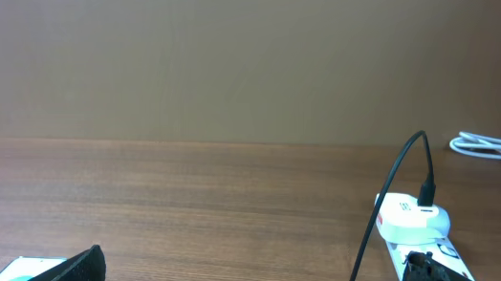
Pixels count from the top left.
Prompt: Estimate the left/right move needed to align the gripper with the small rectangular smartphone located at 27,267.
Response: Maybe 10 in to the left.

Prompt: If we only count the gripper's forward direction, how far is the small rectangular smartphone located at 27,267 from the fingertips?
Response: Roughly 7 in.

